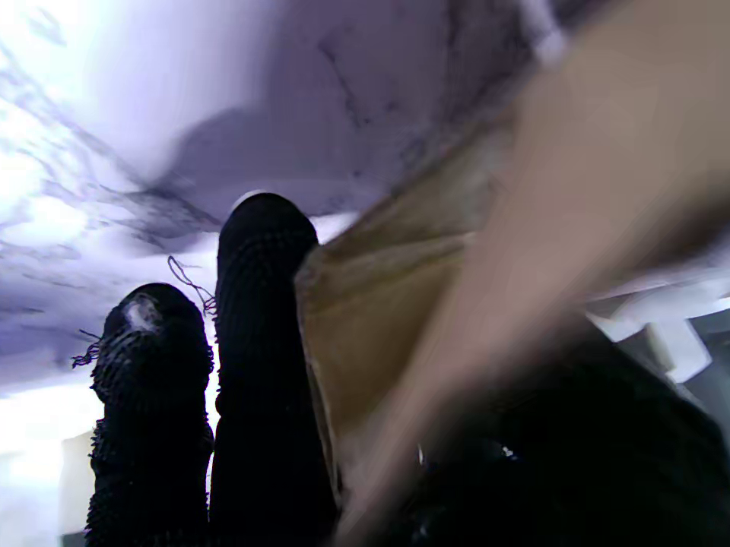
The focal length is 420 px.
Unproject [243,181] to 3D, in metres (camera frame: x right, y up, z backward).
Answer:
(-0.031, 0.023, -0.106)

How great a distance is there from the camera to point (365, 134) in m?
0.101

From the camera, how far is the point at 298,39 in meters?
0.073

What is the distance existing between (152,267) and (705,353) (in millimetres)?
962

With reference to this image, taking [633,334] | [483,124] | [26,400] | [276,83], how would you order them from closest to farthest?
[276,83], [483,124], [26,400], [633,334]

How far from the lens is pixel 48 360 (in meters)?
0.189

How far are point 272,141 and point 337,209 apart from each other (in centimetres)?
3.9

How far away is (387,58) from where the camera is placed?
8.2cm

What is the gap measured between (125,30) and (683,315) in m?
0.998

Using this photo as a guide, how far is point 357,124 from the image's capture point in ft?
0.317

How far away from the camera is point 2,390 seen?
212 mm

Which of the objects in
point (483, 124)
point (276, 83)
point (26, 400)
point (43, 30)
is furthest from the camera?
point (26, 400)

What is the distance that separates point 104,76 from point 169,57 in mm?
12

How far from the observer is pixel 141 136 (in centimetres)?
8.4

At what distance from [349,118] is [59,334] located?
0.151m

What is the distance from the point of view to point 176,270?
141 mm

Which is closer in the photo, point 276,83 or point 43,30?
point 43,30

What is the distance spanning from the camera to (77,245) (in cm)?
11.2

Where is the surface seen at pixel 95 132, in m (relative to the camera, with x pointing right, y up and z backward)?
(-0.052, 0.027, -0.080)

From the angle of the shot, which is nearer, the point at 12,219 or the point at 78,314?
the point at 12,219

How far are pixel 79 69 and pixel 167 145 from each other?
0.073 ft

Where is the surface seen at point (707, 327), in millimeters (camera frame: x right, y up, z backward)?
(663, -104, -808)

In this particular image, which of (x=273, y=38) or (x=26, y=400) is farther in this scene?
(x=26, y=400)
